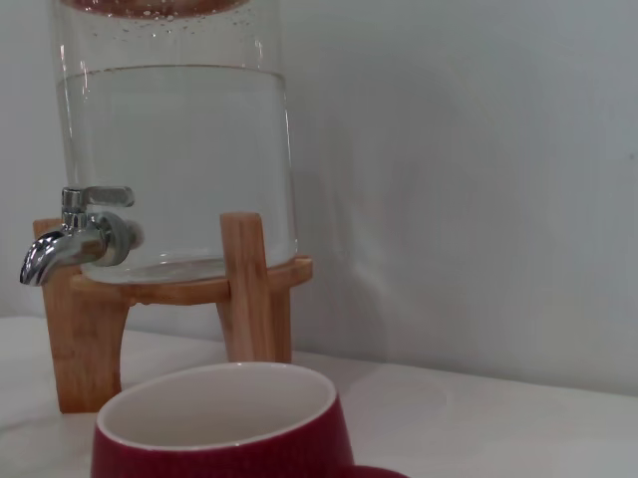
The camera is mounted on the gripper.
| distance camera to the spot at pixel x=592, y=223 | 427 millimeters |
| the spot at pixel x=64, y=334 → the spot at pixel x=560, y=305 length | 367 millimeters |
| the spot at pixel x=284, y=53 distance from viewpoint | 534 millimeters |
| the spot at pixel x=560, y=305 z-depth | 450 millimeters |
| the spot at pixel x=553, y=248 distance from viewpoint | 445 millimeters |
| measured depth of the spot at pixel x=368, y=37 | 490 millimeters |
